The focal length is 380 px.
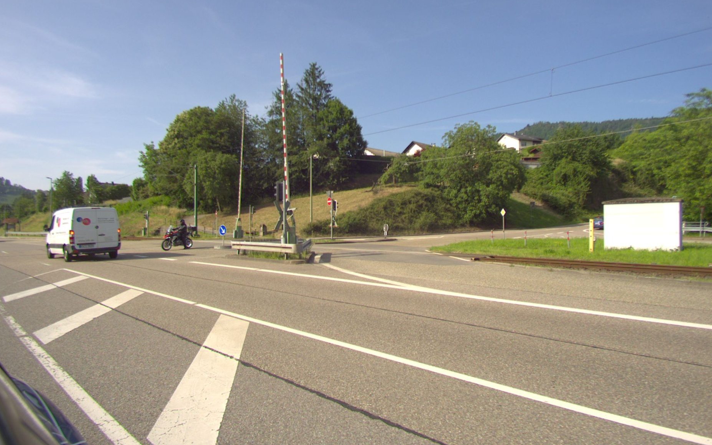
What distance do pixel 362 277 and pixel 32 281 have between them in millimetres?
8853

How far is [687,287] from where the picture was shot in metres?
7.97

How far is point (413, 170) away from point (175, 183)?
38.4 meters

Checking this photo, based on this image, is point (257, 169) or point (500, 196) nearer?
point (500, 196)

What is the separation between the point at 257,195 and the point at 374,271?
54619 millimetres

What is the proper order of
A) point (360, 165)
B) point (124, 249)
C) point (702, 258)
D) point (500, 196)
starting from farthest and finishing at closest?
1. point (360, 165)
2. point (500, 196)
3. point (124, 249)
4. point (702, 258)

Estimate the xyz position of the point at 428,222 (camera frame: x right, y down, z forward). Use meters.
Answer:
(8.75, -0.01, 46.67)

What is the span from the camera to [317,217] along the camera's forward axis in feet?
147

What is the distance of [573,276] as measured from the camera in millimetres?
9862

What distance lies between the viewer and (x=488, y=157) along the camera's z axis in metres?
55.0

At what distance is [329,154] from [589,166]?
163 feet

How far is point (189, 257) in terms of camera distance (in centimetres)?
1672

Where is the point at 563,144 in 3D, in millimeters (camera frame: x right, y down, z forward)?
(39180, -14316, 72775)

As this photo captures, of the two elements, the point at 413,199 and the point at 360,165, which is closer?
the point at 413,199

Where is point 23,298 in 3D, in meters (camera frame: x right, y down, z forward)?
(-6.76, 1.49, 7.69)

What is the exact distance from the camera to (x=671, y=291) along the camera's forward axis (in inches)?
299

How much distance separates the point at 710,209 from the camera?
1266 inches

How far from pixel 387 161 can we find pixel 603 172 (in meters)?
42.8

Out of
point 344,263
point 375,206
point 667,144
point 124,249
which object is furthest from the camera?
point 375,206

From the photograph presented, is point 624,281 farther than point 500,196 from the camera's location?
No

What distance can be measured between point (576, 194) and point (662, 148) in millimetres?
40577

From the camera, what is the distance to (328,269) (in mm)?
11592

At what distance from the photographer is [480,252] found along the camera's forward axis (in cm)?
1738
